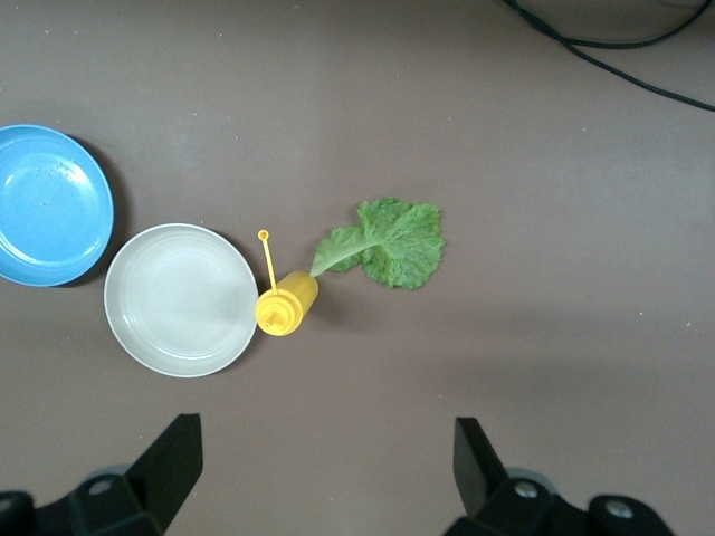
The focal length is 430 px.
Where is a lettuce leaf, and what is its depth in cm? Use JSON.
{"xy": [398, 242], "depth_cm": 53.6}
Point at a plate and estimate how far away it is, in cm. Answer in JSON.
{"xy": [56, 195], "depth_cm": 54.3}
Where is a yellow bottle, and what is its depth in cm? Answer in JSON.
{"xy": [282, 306], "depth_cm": 41.5}
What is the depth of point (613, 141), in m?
0.534
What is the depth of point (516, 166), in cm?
54.1
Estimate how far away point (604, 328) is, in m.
0.566
